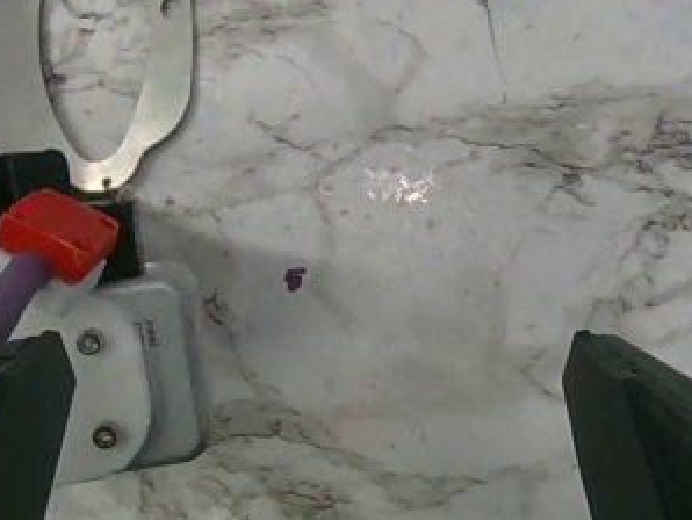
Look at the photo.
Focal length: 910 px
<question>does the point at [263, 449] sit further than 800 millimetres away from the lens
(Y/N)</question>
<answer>N</answer>
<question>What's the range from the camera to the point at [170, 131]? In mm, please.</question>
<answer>356 millimetres</answer>
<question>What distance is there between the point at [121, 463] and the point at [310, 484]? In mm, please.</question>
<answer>146 millimetres</answer>
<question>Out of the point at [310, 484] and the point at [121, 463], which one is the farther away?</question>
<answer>The point at [310, 484]</answer>
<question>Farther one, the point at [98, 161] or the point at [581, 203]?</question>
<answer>The point at [98, 161]</answer>
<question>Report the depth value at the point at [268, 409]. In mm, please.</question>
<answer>333 millimetres</answer>
